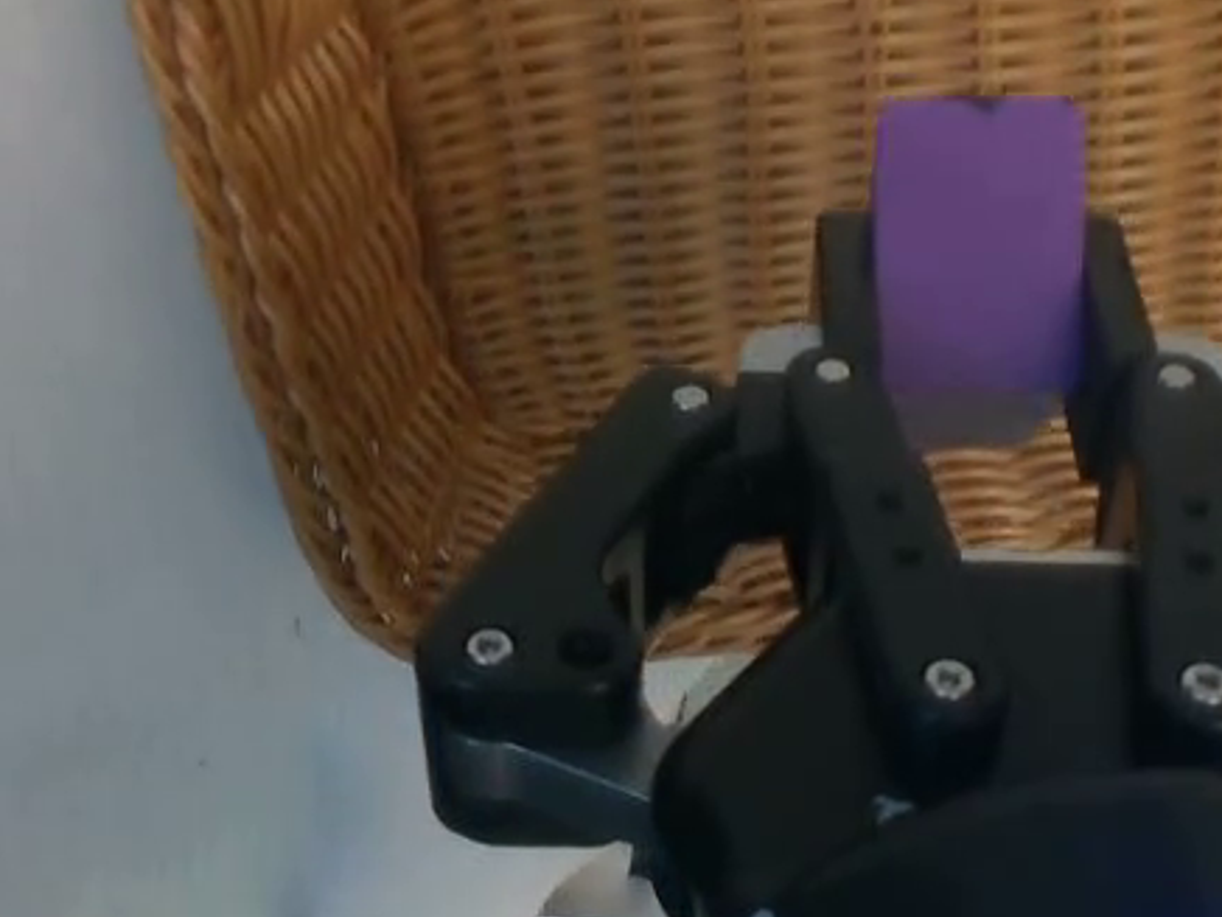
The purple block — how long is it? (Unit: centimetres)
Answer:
About 3.6 cm.
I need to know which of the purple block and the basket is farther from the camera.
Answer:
The basket.
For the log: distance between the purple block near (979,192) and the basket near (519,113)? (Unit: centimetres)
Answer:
About 18.4 cm.
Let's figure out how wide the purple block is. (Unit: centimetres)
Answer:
About 2.5 cm.
